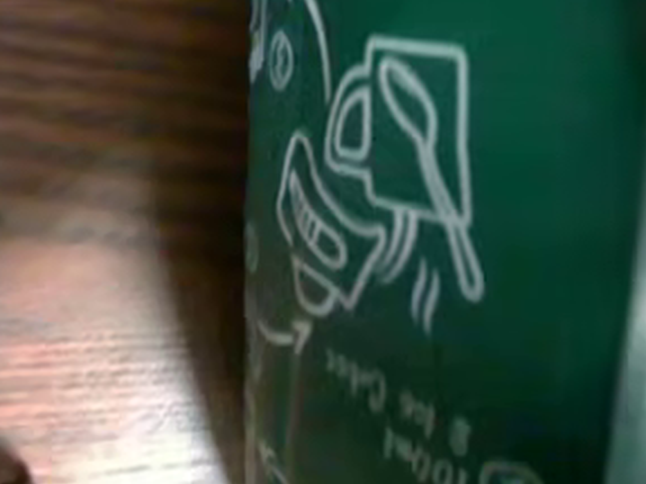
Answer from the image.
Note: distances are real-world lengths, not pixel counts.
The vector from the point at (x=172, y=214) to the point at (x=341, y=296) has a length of three centimetres.
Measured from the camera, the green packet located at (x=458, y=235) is six centimetres away.
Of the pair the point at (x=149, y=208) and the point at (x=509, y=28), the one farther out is the point at (x=149, y=208).
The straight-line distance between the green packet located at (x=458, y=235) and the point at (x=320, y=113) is two centimetres.
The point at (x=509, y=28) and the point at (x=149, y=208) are five centimetres apart.
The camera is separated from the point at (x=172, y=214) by nine centimetres.
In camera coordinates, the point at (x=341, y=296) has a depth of seven centimetres.
